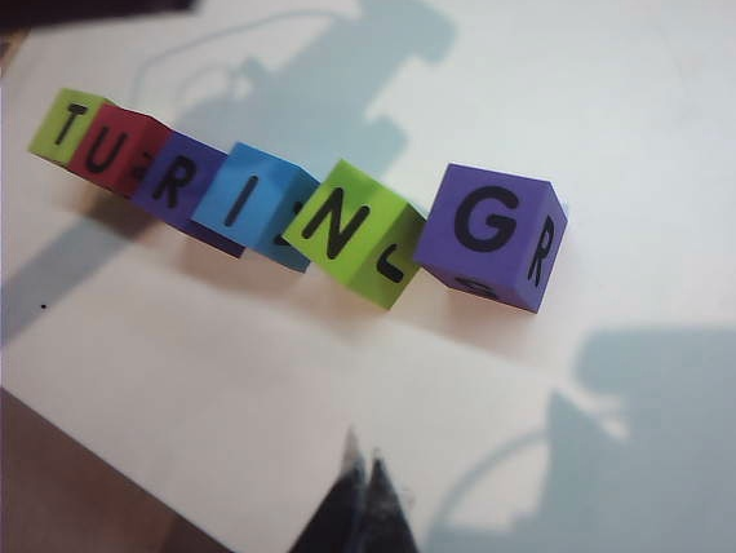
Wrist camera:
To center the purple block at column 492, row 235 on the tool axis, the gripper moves 0.037 m to the right and 0.050 m down.
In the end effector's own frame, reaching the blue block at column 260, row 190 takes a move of 0.082 m to the left, 0.060 m down and 0.219 m forward.
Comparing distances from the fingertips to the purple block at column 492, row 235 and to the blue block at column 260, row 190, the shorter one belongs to the purple block.
